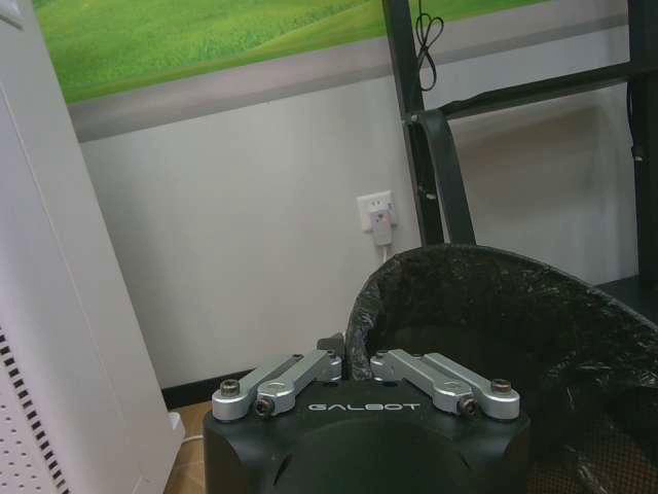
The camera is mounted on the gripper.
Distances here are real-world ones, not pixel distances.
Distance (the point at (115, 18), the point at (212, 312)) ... 68.8 cm
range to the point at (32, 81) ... 57.3 cm
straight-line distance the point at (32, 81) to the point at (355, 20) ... 63.6 cm
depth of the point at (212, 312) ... 101.2 cm
